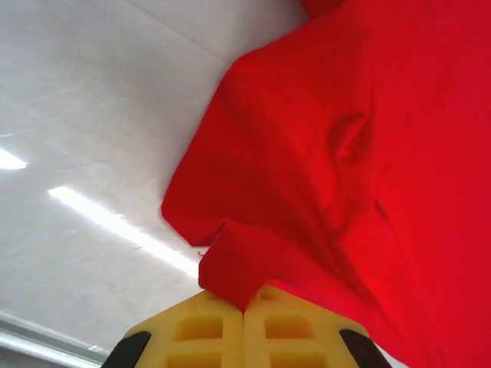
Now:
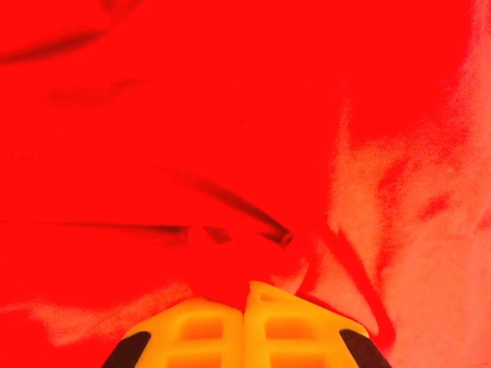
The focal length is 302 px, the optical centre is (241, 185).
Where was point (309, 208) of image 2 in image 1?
[372, 84]
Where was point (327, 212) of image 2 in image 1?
[384, 87]
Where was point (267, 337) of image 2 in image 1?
on the gripper
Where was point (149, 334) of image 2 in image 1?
on the gripper
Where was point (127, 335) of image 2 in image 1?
on the gripper
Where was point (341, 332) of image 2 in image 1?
on the gripper
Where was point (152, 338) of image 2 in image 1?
on the gripper
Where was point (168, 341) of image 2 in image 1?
on the gripper
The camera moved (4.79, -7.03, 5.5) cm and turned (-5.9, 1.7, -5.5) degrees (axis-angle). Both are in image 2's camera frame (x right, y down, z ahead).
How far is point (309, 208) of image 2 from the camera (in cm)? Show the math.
In image 1: (372, 84)
Lens distortion: small
With the camera's turn undone = (372, 84) rotated by (5.9, -1.7, 5.5) degrees = (377, 63)
Parallax in y = 63 − 208 = -145 px
Pixels from centre = 63 − 185 = -122 px
Depth = (focal length × move down − pixels from centre × move ahead) ÷ parallax = (302 × (-7.03) − (-122) × 5.5) ÷ (-145) = (-2123.06 − (-671)) ÷ (-145) = -1452.06 ÷ (-145) = 10.0 cm
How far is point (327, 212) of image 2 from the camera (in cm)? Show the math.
In image 1: (384, 87)
Lens distortion: small
With the camera's turn undone = (384, 87) rotated by (5.9, -1.7, 5.5) degrees = (389, 67)
Parallax in y = 67 − 212 = -145 px
Pixels from centre = 67 − 185 = -118 px
Depth = (focal length × move down − pixels from centre × move ahead) ÷ parallax = (302 × (-7.03) − (-118) × 5.5) ÷ (-145) = (-2123.06 − (-649)) ÷ (-145) = -1474.06 ÷ (-145) = 10.2 cm
